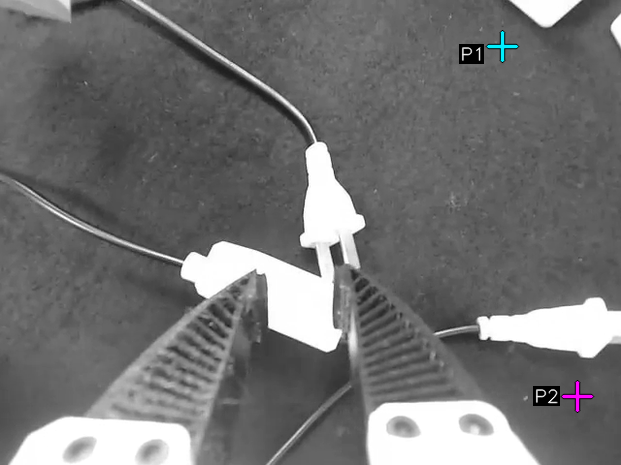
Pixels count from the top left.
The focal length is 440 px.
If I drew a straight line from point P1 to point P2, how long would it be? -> 13.8 centimetres
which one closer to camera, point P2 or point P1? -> Point P2
